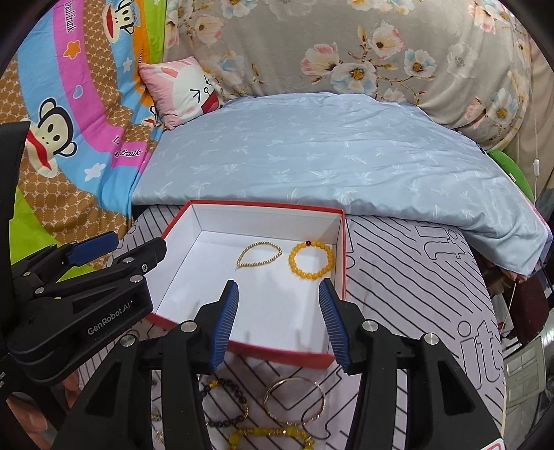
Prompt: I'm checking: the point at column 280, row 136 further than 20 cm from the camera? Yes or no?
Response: Yes.

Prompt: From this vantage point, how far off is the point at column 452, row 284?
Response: 23.1 cm.

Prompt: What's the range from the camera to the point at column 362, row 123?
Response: 62.3 cm.

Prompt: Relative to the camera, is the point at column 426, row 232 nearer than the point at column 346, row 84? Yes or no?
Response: Yes.

